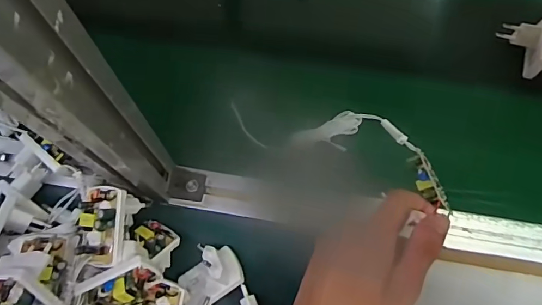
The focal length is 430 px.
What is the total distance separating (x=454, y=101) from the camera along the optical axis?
77.2 cm

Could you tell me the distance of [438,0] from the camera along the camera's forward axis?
73.8 cm

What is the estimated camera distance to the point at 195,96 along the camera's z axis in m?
0.652

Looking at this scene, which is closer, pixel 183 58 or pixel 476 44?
pixel 183 58

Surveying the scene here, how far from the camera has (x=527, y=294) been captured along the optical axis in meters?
0.413

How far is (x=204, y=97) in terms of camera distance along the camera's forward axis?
2.177 feet

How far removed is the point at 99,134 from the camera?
0.236 m

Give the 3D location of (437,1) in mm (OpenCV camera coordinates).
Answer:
(289, -266, 739)

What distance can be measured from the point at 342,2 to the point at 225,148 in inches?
12.68

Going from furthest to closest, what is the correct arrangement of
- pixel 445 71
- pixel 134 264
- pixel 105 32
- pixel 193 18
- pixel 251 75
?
pixel 445 71, pixel 251 75, pixel 193 18, pixel 105 32, pixel 134 264

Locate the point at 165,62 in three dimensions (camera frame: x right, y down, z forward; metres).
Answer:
(-0.154, -0.131, 0.598)

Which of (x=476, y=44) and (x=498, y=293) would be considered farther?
(x=476, y=44)

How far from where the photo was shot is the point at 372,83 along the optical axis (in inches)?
30.83

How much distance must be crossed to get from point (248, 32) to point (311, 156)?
0.249m

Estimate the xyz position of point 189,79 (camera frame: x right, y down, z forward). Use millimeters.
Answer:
(-125, -113, 637)

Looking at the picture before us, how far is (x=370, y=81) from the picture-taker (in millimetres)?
781

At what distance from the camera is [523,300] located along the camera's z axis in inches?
16.25

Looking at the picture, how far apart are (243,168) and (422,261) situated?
43.5 cm

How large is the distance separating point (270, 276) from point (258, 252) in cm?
2.6

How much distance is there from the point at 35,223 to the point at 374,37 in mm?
611

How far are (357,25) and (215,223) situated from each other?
471mm

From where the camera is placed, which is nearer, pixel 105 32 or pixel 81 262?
pixel 81 262

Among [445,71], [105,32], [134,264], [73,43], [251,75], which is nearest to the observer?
[73,43]
